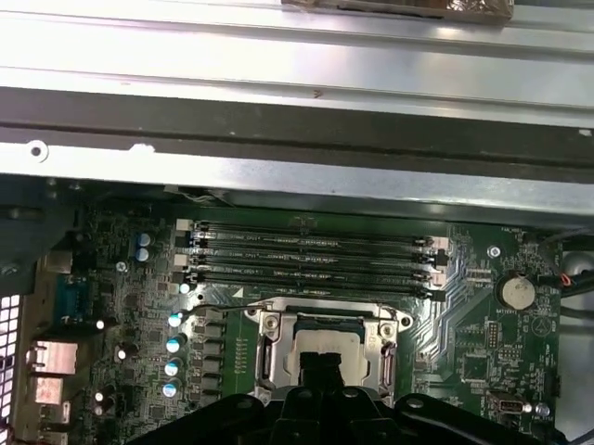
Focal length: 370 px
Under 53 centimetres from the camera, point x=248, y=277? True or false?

True

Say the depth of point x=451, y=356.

About 22 centimetres

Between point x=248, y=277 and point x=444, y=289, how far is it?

About 12 centimetres

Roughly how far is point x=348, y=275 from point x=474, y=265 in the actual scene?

About 8 centimetres

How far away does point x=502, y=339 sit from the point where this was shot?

About 22 centimetres

